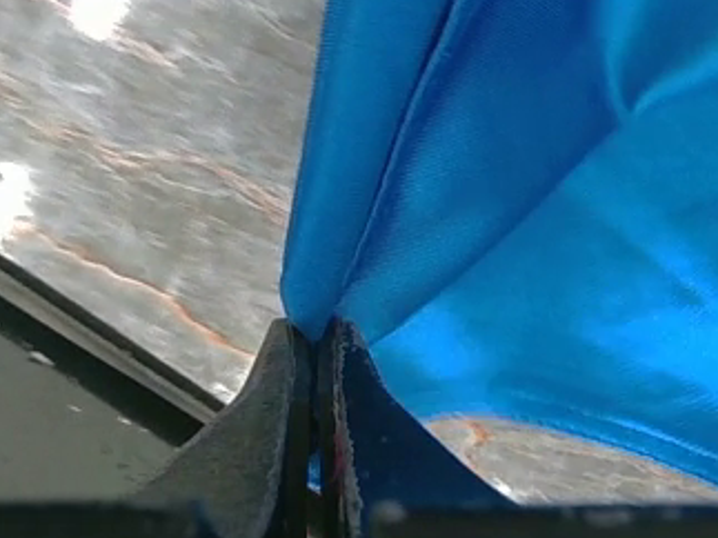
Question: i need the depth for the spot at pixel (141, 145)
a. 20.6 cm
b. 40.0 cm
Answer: a

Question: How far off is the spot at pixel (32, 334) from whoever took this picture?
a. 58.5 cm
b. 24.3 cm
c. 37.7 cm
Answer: b

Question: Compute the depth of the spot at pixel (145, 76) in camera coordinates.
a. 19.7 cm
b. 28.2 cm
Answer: a

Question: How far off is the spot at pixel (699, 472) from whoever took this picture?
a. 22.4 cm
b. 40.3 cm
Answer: a

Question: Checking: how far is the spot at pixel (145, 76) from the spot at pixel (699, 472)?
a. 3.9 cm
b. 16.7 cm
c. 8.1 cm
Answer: b

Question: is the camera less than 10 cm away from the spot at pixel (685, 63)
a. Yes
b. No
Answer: b

